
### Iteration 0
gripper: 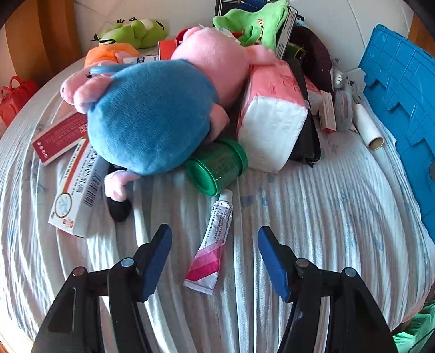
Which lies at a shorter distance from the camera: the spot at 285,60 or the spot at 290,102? the spot at 290,102
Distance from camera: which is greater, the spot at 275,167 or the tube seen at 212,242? the spot at 275,167

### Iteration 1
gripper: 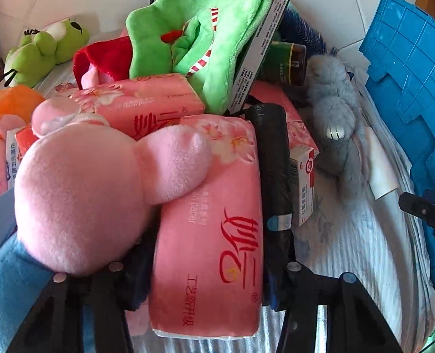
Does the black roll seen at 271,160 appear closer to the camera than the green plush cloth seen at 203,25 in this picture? yes
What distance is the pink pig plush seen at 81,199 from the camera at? 2.4 in
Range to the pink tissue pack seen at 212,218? 3.2 in

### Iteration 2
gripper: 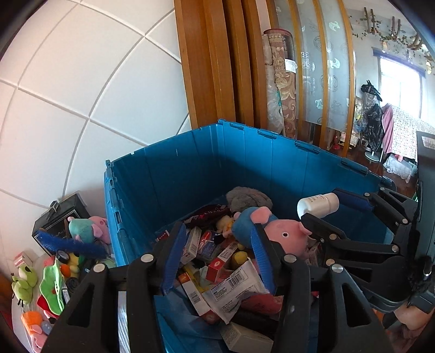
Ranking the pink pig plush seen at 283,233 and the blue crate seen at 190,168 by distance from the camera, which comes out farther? the blue crate
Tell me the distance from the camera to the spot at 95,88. 17.2 in
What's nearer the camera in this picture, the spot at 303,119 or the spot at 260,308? the spot at 260,308
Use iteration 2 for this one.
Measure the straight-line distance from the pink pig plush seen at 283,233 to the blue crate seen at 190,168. 15.1 in
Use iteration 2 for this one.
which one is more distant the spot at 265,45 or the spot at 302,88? the spot at 302,88
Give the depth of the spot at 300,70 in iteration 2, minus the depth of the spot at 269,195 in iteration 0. 29.8 in
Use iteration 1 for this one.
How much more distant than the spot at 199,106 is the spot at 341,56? 14.8 in
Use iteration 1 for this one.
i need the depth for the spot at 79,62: 6.1 in
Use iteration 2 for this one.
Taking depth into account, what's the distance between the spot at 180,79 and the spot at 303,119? 40.7 in
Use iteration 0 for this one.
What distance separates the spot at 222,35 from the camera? 5.1 in
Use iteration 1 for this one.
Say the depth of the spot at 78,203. 2.3 in
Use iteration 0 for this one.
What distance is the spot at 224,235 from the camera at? 5.6 in
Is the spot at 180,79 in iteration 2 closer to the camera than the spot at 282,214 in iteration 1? no
